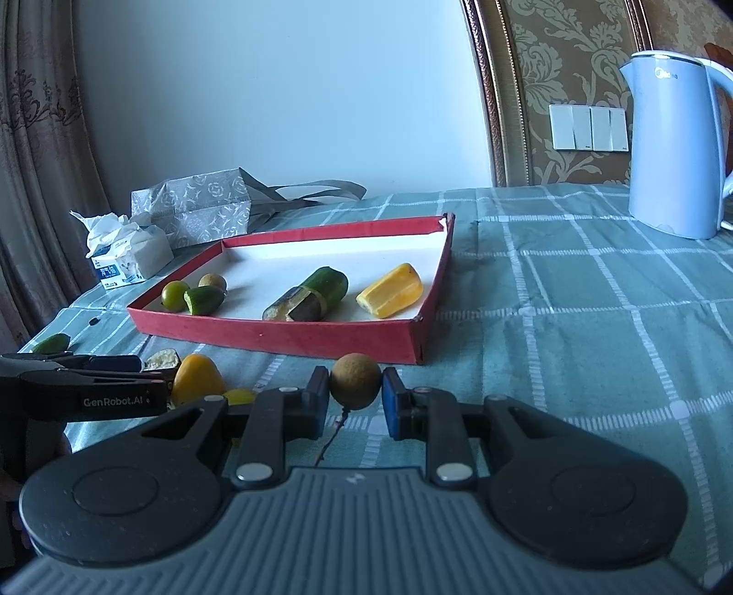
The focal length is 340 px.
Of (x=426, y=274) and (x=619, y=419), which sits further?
(x=426, y=274)

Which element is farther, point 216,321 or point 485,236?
point 485,236

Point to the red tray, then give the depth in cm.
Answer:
(293,336), 22.9 cm

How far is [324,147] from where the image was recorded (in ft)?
2.458

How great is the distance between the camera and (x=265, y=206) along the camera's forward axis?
0.599m

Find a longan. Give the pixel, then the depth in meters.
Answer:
(355, 380), 0.124 meters

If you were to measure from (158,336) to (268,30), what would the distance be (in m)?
0.742

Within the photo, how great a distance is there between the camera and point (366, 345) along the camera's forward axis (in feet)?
0.701

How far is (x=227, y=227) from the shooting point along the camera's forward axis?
55.1 cm

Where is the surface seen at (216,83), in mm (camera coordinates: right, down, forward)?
(-364, -548, 722)

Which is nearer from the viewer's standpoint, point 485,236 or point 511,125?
point 485,236

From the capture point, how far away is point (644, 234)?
0.296 m

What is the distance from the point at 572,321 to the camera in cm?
21.1

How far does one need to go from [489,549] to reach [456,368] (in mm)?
171

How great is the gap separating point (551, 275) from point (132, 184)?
1.212 m

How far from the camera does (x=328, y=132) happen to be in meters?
0.728

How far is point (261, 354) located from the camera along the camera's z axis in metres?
0.258

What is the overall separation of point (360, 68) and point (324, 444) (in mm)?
736

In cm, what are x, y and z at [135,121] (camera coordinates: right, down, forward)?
(-70.4, -54.7, 82.8)
